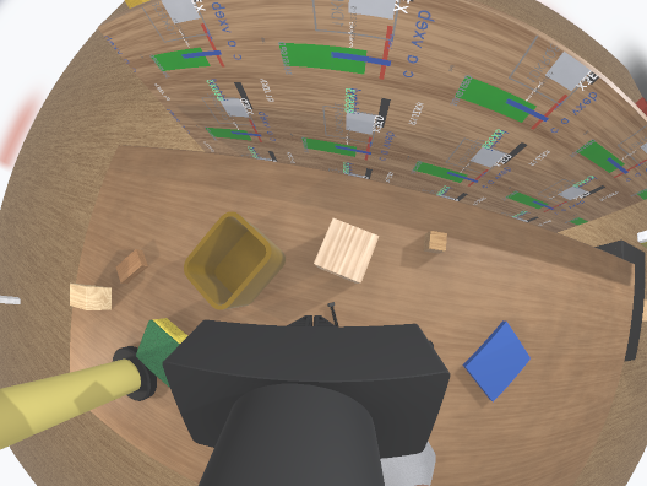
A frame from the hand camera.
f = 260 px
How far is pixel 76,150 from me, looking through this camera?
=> About 1373 millimeters
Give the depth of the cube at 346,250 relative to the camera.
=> About 267 millimeters
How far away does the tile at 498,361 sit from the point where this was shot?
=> About 271 millimeters
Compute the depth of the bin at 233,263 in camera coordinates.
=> About 322 millimeters
